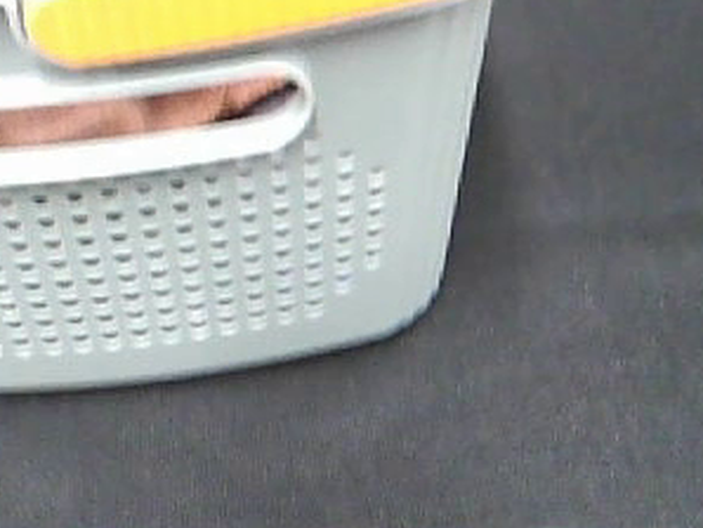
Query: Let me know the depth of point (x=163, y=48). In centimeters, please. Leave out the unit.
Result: 29.1
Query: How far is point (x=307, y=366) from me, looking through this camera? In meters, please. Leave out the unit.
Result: 0.432
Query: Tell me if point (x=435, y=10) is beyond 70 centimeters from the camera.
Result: no
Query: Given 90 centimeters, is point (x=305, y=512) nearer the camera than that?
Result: yes
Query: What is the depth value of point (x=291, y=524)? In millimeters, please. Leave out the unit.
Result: 390
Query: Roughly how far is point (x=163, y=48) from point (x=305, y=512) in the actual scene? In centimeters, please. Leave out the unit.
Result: 17.5
